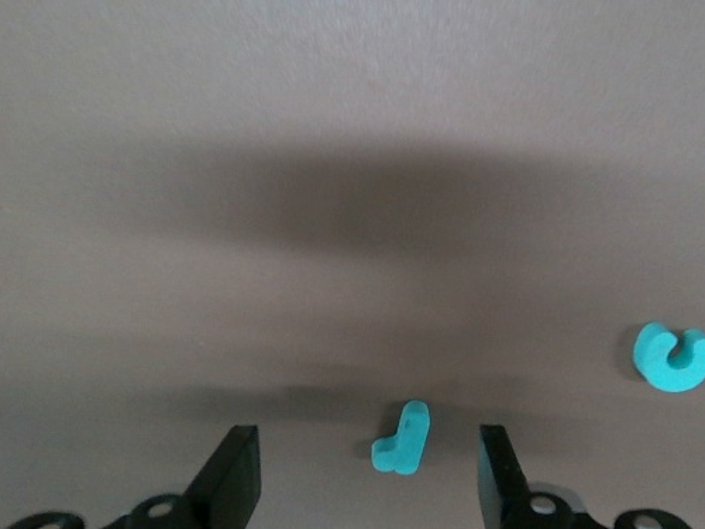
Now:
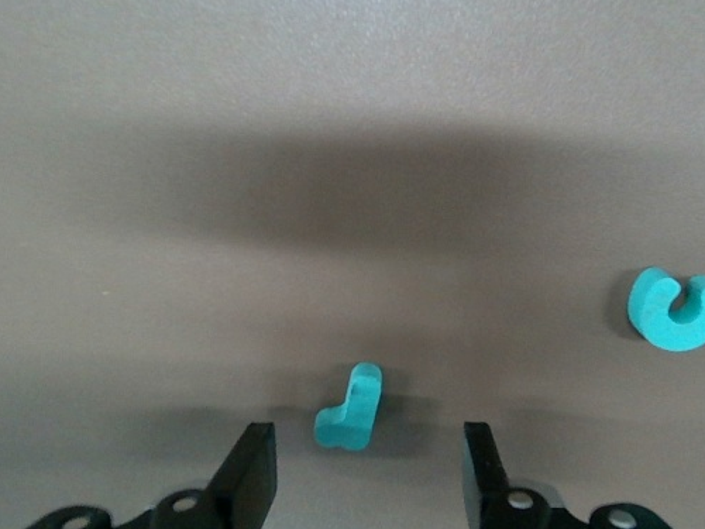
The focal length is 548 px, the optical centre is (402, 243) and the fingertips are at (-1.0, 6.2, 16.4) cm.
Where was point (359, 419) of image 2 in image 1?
[410, 448]
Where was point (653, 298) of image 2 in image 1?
[654, 349]
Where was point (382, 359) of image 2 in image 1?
[429, 397]
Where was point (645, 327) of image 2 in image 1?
[647, 372]
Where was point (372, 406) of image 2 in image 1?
[422, 438]
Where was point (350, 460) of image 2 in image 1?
[399, 482]
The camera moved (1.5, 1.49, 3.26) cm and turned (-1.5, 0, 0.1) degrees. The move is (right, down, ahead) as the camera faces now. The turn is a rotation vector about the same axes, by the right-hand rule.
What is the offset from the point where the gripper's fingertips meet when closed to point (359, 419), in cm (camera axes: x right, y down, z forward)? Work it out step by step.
In image 1: (410, 448)
Lens distortion: small
Corrected for the turn = (410, 448) rotated by (1.5, 0, -0.1) degrees = (410, 432)
Parallax in x = 410 - 359 = 51 px
Pixels from centre = 410 - 402 = 8 px
Depth = (focal length * move right - pixels from centre * move ahead) / parallax = (548 * 1.5 - 8 * 3.26) / 51 = (822 - 26.08) / 51 = 795.92 / 51 = 15.6 cm
Right of the camera = (x - centre x) * depth / focal length = (359 - 402) * 15.6 / 548 = -1.2 cm
Down from the camera = (y - centre y) * depth / focal length = (419 - 243) * 15.6 / 548 = 5.0 cm
Offset = (right, down, depth) - fingertips = (-1.2, 5.0, 15.6) - (-1.0, 6.2, 16.4) = (-0.2, -1.2, -0.8) cm
Between the fingers? maybe
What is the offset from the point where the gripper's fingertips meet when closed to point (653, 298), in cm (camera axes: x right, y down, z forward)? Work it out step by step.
In image 1: (654, 349)
Lens distortion: small
Corrected for the turn = (654, 349) rotated by (1.5, 0, -0.1) degrees = (653, 334)
Parallax in y = 334 - 298 = 36 px
Pixels from centre = 334 - 243 = 91 px
Depth = (focal length * move down - pixels from centre * move ahead) / parallax = (548 * 1.49 - 91 * 3.26) / 36 = (816.52 - 296.66) / 36 = 519.86 / 36 = 14.4 cm
Right of the camera = (x - centre x) * depth / focal length = (653 - 402) * 14.4 / 548 = 6.6 cm
Down from the camera = (y - centre y) * depth / focal length = (298 - 243) * 14.4 / 548 = 1.4 cm
Offset = (right, down, depth) - fingertips = (6.6, 1.4, 14.4) - (-1.0, 6.2, 16.4) = (7.6, -4.8, -2.0) cm
Between the fingers? no
